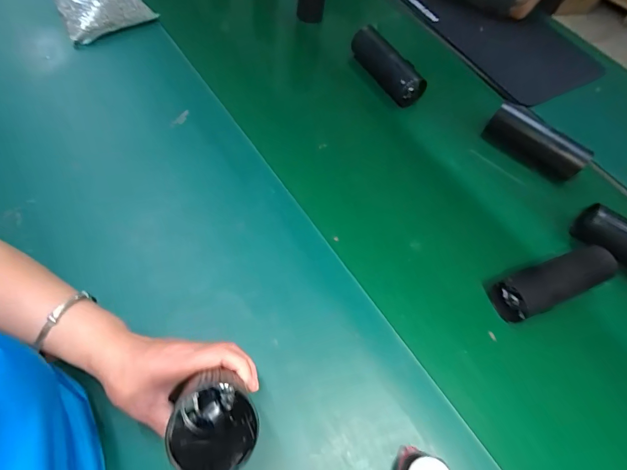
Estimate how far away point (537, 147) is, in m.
0.57
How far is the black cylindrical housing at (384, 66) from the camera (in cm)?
65.9
